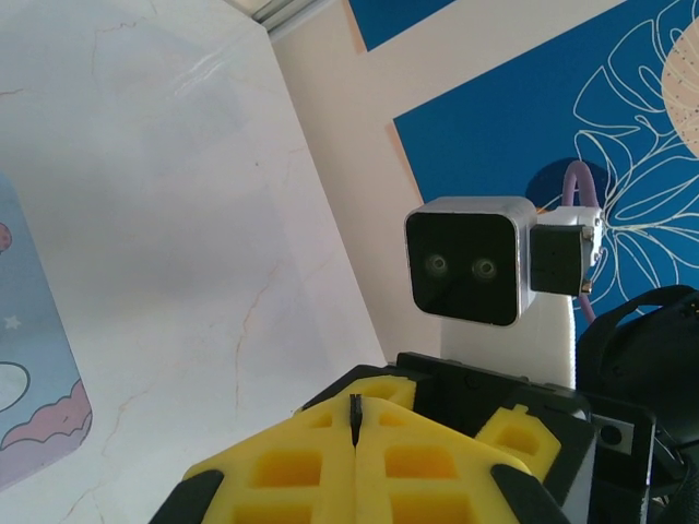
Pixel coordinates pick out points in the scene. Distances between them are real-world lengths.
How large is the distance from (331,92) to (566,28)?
341 mm

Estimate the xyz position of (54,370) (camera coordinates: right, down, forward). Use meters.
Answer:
(-0.126, 0.046, 0.180)

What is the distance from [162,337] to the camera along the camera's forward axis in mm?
321

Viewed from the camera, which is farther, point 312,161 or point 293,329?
point 312,161

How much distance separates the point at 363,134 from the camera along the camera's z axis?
26.59 inches

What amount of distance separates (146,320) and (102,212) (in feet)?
0.280

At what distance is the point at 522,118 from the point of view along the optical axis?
58.6 cm

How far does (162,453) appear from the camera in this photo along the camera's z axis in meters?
0.290

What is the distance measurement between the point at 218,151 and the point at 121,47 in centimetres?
12.5

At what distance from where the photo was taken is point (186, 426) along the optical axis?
314 millimetres

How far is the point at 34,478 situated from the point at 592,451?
0.264m

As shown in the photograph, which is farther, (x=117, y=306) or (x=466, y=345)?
(x=117, y=306)

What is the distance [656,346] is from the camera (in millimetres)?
186

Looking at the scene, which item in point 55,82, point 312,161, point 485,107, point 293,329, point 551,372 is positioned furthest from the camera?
point 312,161

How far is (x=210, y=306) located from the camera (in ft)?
1.230

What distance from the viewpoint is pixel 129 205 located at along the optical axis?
1.098ft

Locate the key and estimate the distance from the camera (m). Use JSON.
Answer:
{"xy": [355, 413], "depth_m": 0.082}

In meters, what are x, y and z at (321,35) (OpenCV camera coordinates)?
(-0.046, -0.363, 0.686)
